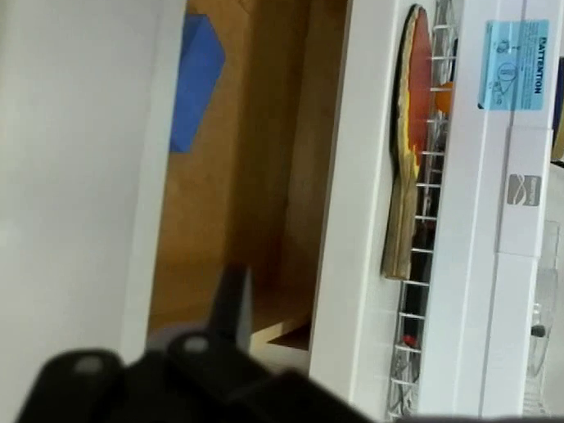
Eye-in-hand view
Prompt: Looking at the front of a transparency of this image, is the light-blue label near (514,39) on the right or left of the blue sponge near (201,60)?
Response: Right

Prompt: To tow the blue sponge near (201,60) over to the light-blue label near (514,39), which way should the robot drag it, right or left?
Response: Right

